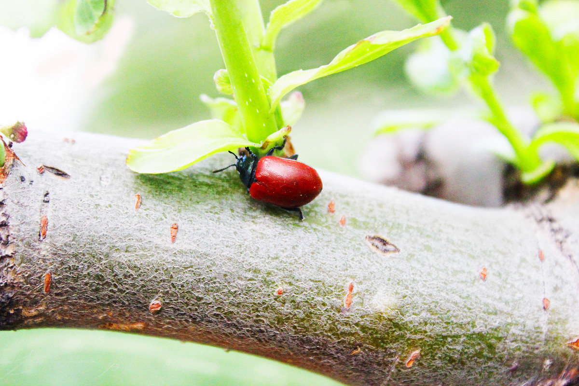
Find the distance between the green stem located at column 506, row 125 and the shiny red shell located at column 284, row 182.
4.2 cm
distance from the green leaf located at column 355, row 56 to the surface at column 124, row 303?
3.5 cm
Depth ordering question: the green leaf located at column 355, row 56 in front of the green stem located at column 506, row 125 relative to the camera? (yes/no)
yes
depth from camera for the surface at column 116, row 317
5.3 cm
